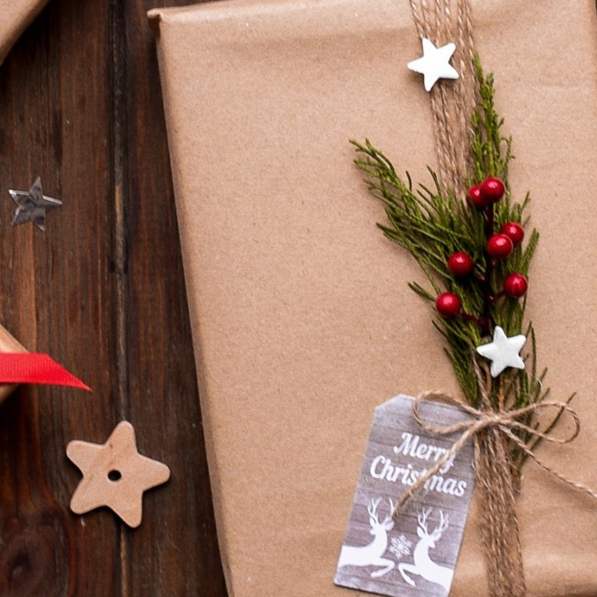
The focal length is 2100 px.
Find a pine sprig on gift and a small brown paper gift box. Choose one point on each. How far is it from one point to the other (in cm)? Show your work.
Pine sprig on gift: at (466, 234), depth: about 77.8 cm
Small brown paper gift box: at (351, 283), depth: about 78.8 cm
Offset in the image plane: about 4.7 cm
Depth offset = 78.8 - 77.8 = 1.0 cm
Distance = sqrt(offset in the image plane^2 + depth offset^2) = sqrt(4.7^2 + 1.0^2) = 4.8 cm
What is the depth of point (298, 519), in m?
0.79
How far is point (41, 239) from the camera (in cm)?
82.5
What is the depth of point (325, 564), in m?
0.79
